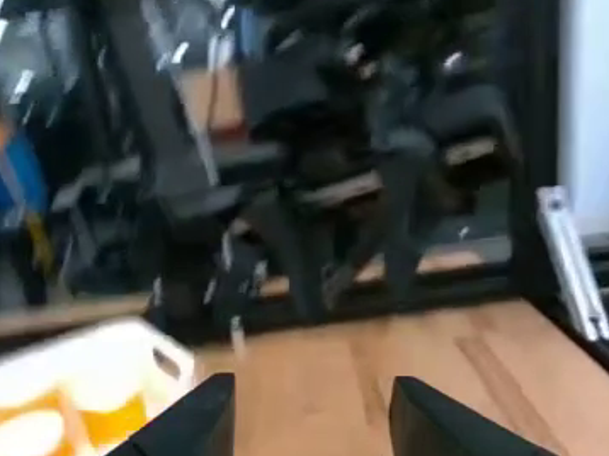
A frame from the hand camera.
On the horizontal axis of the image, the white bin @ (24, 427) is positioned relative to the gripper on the left.
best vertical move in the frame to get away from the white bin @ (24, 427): up
